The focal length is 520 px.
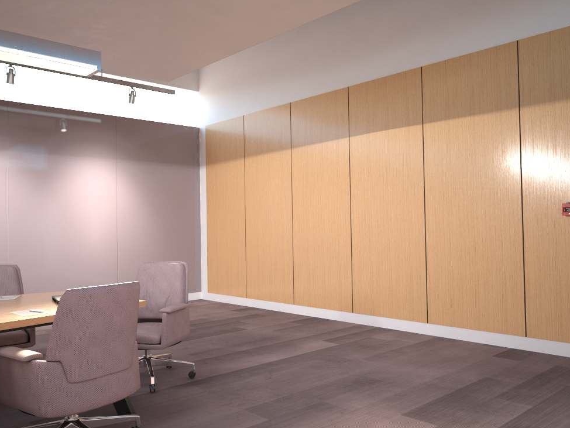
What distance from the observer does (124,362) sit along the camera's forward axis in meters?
2.82

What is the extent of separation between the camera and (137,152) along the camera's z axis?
331 inches

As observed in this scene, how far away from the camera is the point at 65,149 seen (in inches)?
301

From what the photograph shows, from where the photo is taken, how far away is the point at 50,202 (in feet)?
24.5

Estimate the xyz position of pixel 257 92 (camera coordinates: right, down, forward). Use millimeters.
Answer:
(-432, -1884, 8069)

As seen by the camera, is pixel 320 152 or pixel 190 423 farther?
pixel 320 152

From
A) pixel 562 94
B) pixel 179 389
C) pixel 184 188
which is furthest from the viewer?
pixel 184 188

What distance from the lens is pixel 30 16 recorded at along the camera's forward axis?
177 inches

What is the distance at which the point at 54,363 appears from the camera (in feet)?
8.38

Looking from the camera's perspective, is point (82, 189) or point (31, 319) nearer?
point (31, 319)

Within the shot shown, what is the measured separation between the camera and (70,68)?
3711 mm

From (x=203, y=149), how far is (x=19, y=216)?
10.5ft

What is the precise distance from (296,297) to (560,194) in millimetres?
3773

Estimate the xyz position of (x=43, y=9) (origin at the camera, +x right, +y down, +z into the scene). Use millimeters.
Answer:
(-2032, -1715, 4358)

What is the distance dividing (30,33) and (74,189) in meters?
3.22

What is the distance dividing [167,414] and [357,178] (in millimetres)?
3982

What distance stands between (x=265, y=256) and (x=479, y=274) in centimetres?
341

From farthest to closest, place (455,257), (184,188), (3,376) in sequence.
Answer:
(184,188) → (455,257) → (3,376)

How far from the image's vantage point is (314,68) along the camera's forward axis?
7.16m

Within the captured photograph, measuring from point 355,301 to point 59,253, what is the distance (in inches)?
169

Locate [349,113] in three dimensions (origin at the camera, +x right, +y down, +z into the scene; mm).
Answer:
(827, -1299, 6696)

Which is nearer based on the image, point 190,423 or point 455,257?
point 190,423

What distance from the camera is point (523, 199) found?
16.6 ft
